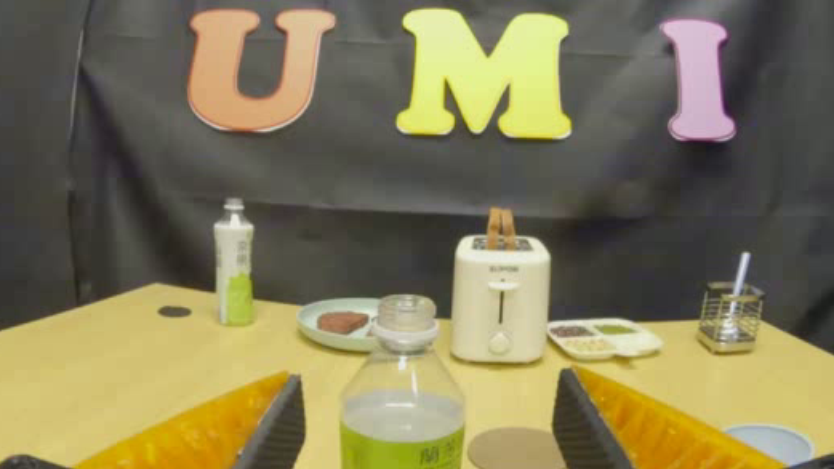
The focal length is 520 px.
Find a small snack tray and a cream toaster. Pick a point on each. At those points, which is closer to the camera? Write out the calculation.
Small snack tray: at (604, 338), depth ≈ 66.5 cm
Cream toaster: at (501, 298), depth ≈ 60.3 cm
Comparison: 60.3 < 66.5
Closer to the camera: cream toaster
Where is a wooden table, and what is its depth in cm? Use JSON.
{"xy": [40, 389], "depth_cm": 34.7}
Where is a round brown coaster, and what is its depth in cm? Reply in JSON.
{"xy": [516, 453], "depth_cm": 36.4}
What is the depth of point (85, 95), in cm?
86.2
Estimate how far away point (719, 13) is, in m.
0.950
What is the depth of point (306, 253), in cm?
91.7
